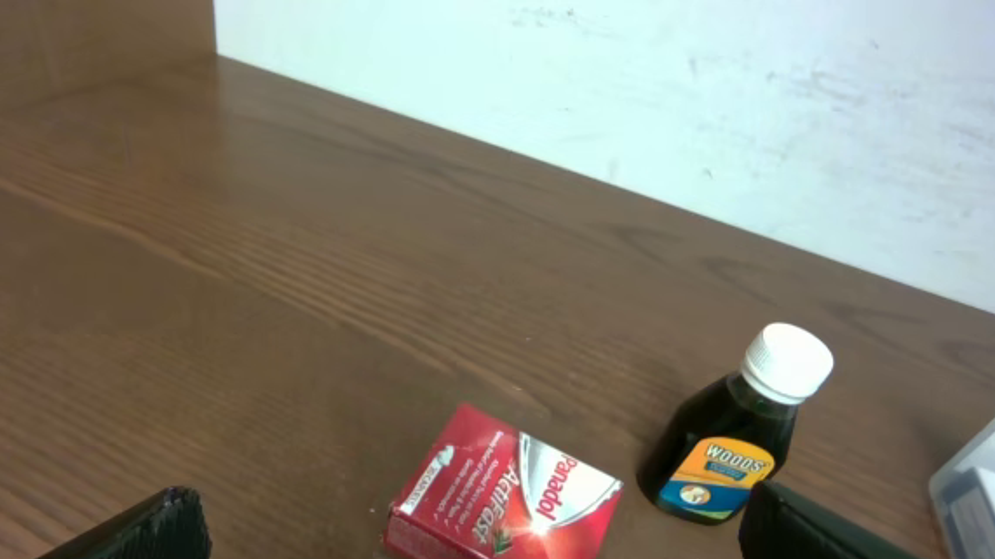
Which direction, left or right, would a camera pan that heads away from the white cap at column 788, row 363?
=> left
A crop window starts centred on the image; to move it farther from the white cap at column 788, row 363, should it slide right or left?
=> left
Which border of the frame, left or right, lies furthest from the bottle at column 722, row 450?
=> left
